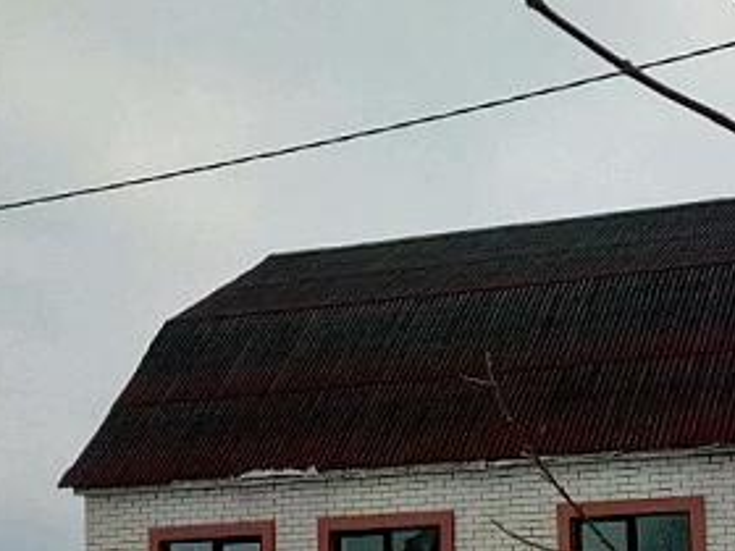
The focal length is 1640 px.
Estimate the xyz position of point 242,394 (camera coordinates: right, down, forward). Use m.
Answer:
(-1.42, 1.37, 18.74)

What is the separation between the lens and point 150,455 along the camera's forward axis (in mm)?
18405

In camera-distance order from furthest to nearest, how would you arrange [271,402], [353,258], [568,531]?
[353,258], [271,402], [568,531]

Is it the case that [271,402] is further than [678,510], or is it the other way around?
[271,402]

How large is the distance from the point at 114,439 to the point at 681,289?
21.9 ft

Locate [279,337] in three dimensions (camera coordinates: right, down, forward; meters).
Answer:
(-1.04, 0.74, 19.47)

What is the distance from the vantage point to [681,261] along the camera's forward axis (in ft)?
58.0

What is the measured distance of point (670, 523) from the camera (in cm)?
1583

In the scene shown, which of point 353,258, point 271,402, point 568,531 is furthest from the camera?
point 353,258

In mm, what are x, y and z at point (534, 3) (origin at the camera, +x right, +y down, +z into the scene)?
(151, -245, 1496)

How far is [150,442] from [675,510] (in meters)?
6.17

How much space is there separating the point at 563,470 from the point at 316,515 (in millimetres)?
2905

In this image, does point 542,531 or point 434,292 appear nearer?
point 542,531

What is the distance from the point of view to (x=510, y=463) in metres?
16.0

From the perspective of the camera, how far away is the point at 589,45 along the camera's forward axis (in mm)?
1463

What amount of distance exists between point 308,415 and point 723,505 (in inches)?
189

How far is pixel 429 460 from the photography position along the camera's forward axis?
1664 cm

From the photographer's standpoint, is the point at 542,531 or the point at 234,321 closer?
the point at 542,531

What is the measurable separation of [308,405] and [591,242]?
4162 millimetres

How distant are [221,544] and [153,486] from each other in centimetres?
100

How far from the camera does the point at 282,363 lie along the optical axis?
19.0 metres

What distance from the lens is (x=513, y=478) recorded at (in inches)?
640

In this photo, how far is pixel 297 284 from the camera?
69.2 feet
